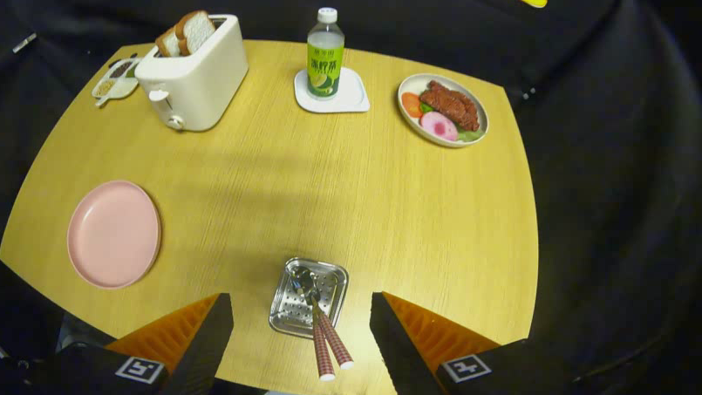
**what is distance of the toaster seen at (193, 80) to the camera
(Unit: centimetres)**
35.7 cm

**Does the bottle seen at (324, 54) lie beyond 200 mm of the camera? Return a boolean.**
true

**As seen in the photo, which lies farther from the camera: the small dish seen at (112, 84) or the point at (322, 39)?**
the small dish seen at (112, 84)

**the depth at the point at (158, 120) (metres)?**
0.477 m

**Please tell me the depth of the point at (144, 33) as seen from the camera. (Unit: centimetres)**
57.7 cm

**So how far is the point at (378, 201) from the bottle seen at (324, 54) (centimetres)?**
29.1 cm

